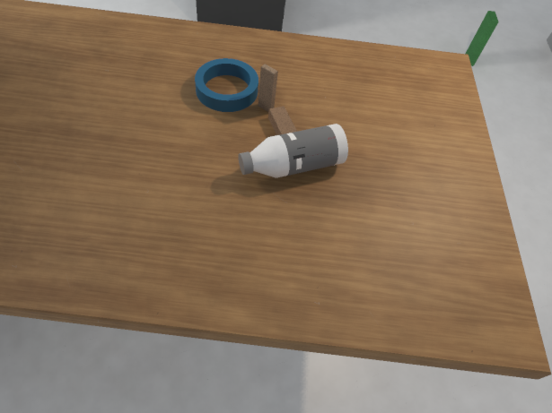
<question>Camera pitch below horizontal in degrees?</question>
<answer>55</answer>
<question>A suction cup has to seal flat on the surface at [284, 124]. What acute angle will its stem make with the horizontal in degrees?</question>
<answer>90</answer>
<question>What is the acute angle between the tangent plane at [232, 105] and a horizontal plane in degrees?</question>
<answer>89</answer>
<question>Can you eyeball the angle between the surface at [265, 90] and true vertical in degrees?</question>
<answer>0</answer>
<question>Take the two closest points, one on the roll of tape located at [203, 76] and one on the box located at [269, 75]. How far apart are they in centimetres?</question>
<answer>1.1</answer>
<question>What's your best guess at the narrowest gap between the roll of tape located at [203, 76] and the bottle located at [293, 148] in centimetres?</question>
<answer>10.2</answer>
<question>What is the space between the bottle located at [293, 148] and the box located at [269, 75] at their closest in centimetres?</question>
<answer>8.3</answer>
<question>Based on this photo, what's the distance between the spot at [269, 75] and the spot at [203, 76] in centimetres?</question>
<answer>12.3</answer>
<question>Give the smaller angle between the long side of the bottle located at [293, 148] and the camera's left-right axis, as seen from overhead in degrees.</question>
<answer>19</answer>
